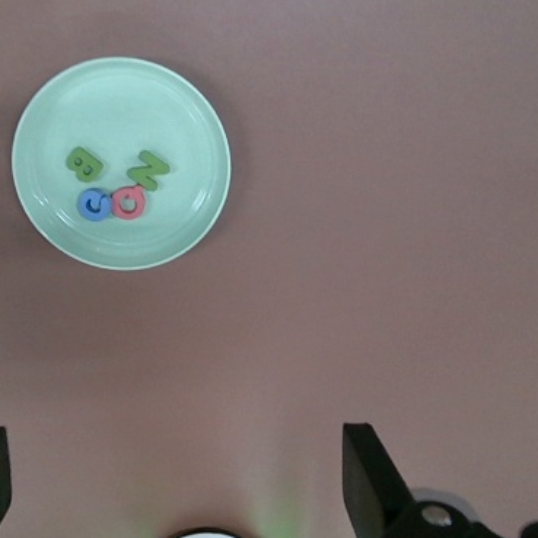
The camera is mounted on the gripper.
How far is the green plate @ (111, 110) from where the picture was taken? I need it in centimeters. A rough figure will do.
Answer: 51 cm, roughly.
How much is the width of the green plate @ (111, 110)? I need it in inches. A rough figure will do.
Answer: Around 8 in across.
